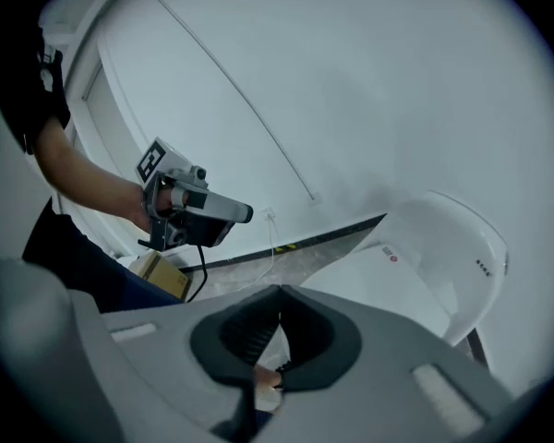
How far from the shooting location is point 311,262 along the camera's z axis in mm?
1027

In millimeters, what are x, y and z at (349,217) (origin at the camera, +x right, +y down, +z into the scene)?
(546, -29, 979)

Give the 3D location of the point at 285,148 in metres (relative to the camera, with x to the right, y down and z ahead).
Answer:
(0.049, -0.418, 0.734)

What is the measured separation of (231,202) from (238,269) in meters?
1.285

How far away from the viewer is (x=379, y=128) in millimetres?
599

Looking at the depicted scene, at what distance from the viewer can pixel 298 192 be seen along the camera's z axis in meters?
0.896

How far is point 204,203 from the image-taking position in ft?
0.501

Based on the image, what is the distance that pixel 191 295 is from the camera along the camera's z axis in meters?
1.266

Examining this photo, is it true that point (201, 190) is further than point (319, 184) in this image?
No

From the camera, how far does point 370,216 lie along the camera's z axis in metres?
0.961

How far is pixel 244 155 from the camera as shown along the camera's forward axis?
77.4cm

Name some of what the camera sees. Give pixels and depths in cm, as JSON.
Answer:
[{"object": "lid", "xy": [377, 281], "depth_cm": 33.5}]

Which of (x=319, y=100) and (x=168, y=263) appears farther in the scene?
(x=168, y=263)

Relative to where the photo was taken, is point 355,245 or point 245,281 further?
point 245,281

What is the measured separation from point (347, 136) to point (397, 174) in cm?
46.7

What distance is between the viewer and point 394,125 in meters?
0.567

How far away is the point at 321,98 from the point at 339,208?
2.296 ft

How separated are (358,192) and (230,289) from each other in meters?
1.305
